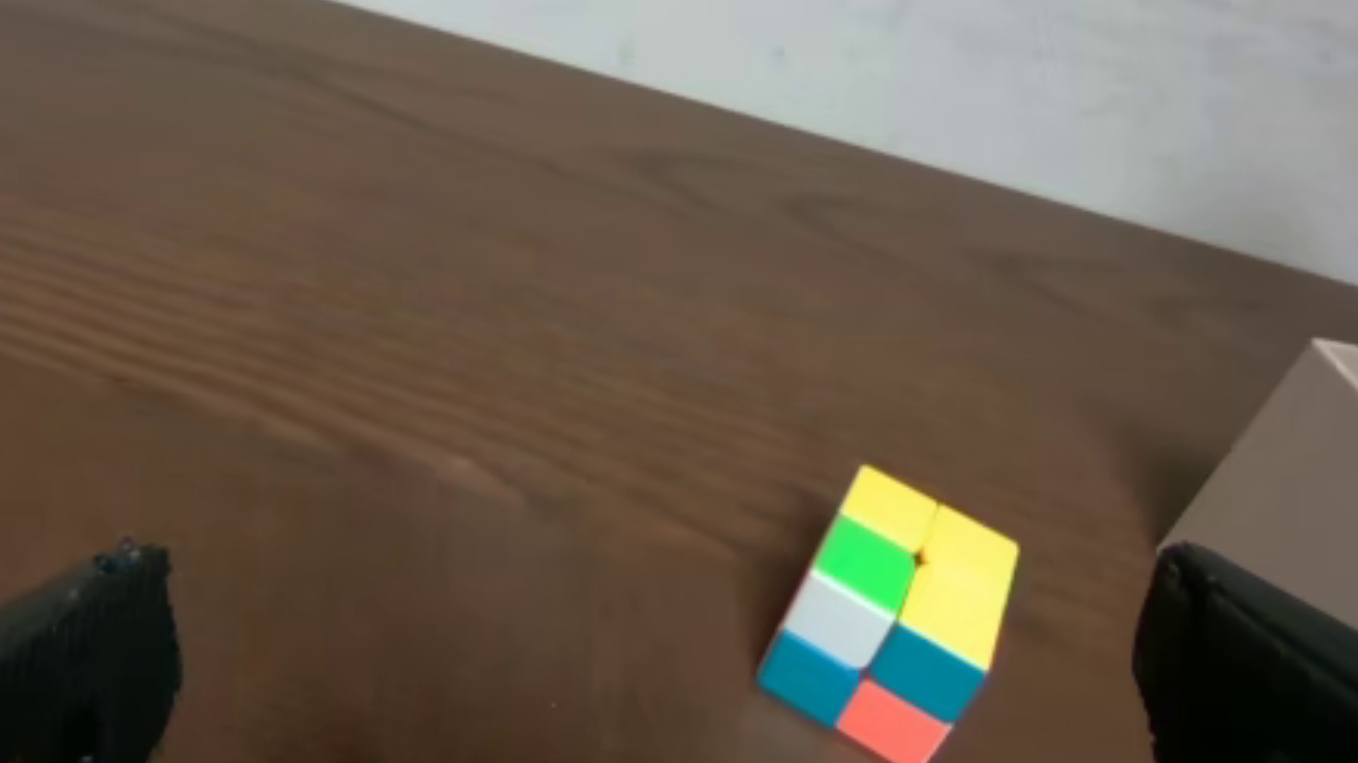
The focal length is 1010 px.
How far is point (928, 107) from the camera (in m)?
0.604
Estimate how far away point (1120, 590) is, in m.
0.354
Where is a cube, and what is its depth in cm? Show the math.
Pixel: (878, 655)
Endpoints: (841, 729), (954, 512)
Span in the image = sqrt((954 - 841)^2 + (729 - 512)^2) = 245 px
True span ≈ 6.7 cm
Depth = focal length * true span / span in the image = 1010 * 6.7 / 245 = 27.6 cm
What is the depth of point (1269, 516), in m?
0.305
